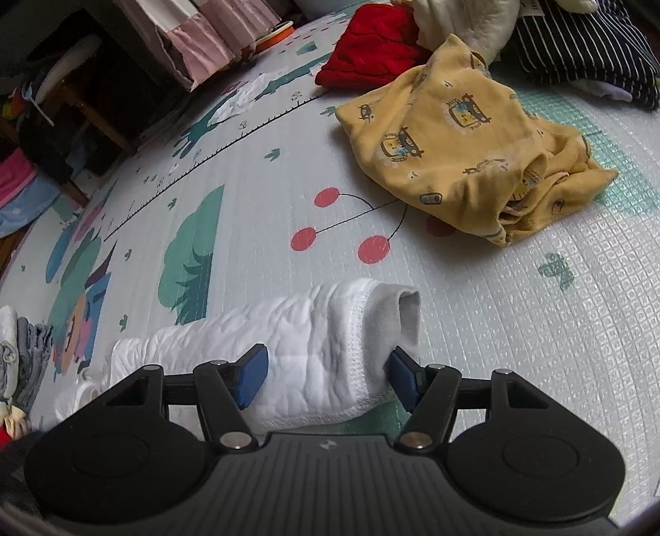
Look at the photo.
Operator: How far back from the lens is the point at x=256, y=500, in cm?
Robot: 4.1 centimeters
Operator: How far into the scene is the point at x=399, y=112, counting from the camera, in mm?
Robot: 239 millimeters
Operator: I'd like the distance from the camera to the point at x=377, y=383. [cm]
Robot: 12.8 centimeters
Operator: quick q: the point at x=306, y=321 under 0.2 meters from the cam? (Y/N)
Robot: Y
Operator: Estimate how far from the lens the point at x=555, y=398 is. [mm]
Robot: 123 millimeters
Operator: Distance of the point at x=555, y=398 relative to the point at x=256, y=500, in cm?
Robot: 16.3 centimeters
